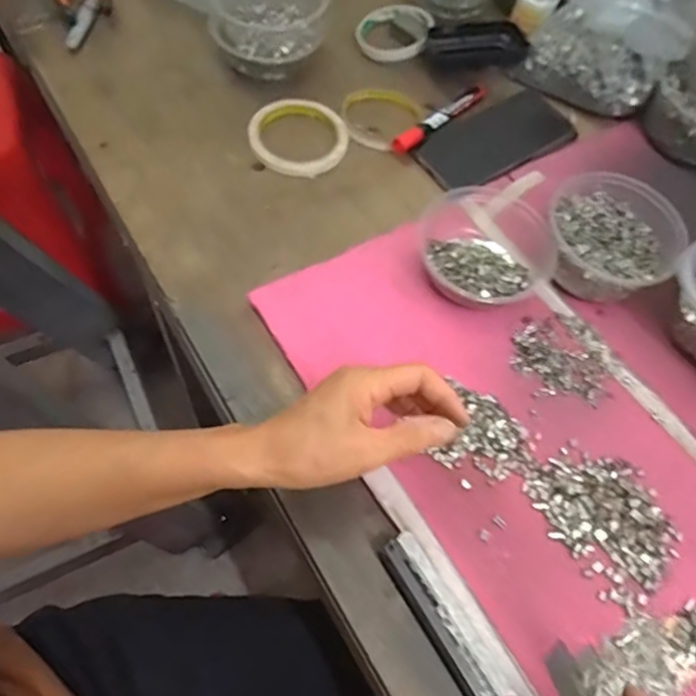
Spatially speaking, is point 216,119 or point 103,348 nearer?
point 216,119

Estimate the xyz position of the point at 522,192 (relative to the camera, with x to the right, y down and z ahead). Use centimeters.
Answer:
(16.9, -15.1, 57.4)

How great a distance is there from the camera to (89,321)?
3.284 feet

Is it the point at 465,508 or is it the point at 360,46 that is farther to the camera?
the point at 360,46

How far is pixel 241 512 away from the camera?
1.06m

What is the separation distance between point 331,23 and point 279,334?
371mm

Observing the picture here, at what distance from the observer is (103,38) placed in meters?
0.63

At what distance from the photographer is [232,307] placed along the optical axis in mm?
500

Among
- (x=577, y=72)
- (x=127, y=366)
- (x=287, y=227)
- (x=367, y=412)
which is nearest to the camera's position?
(x=367, y=412)

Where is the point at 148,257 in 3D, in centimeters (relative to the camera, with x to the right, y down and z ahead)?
(-17.2, -7.8, 51.1)

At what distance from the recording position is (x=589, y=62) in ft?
1.98

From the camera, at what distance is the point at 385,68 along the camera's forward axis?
0.65 metres

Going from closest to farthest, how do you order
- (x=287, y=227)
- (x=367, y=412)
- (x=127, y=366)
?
1. (x=367, y=412)
2. (x=287, y=227)
3. (x=127, y=366)

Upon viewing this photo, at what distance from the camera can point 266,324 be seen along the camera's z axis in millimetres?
481

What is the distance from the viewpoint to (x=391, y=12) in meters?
0.68

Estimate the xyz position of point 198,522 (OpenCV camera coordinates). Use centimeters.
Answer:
(-26.2, 30.4, 103.4)

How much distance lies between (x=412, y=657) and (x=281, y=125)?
1.593ft

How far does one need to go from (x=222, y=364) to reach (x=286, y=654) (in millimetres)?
306

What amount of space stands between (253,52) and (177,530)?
770 millimetres

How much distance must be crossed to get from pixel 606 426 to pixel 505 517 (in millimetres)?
114

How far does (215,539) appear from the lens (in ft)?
3.46

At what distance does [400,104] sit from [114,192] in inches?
12.02
